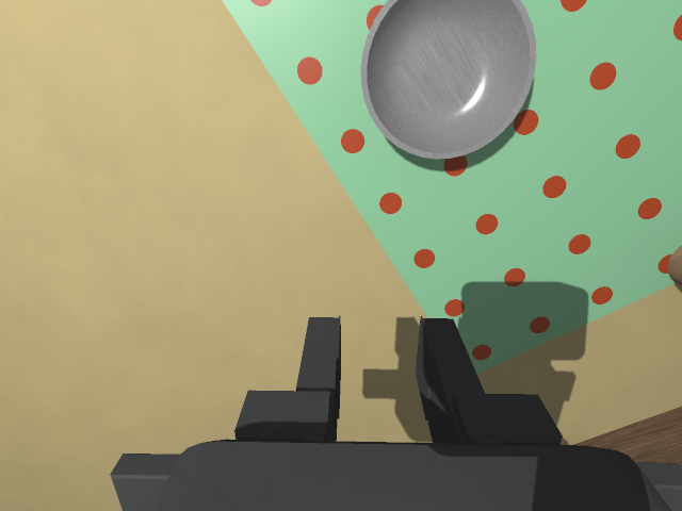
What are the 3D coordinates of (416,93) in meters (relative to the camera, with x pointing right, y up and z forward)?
(0.041, 0.088, 0.215)

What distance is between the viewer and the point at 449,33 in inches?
8.02

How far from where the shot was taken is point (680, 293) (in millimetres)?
268

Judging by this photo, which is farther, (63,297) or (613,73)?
(63,297)

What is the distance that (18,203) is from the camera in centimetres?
25.0

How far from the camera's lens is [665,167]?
9.17 inches

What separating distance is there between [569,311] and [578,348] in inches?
1.41

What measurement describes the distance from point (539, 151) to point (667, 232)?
0.102 m

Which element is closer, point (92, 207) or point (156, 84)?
point (156, 84)

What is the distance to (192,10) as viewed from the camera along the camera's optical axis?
0.207 metres

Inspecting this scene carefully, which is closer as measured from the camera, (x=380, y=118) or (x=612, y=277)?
(x=380, y=118)

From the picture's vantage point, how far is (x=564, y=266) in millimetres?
259

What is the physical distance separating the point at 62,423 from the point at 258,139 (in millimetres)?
287

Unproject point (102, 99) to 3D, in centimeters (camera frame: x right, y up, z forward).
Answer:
(-13.5, 8.9, 22.5)

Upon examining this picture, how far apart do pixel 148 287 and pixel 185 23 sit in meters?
0.166

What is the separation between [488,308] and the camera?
27.2 centimetres

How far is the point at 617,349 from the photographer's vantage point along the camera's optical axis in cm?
28.7

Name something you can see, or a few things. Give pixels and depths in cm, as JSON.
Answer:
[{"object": "bowl", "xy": [447, 72], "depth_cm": 21.1}]
